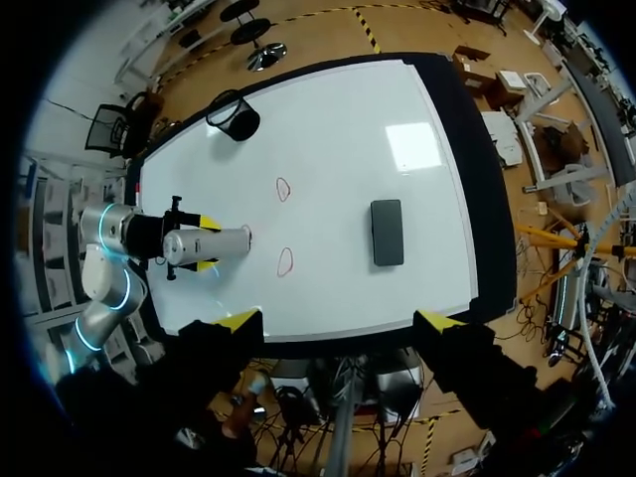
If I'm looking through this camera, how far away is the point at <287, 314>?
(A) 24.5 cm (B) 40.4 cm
B
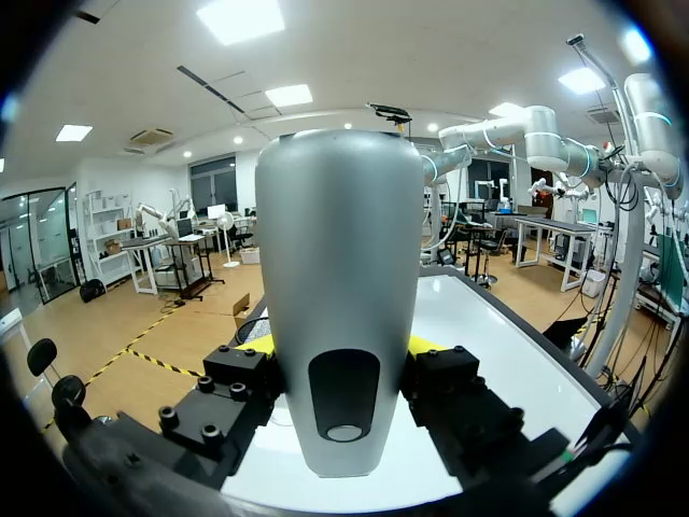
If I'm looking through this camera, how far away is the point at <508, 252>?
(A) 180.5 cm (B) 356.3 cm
B
